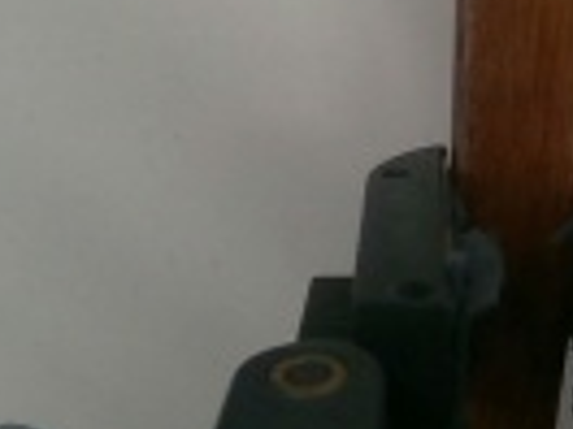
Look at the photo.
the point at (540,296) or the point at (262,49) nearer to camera point at (540,296)
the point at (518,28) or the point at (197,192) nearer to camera point at (518,28)
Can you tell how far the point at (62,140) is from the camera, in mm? 153
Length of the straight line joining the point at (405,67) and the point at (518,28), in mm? 51
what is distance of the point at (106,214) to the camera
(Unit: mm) 151
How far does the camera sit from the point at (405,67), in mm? 134
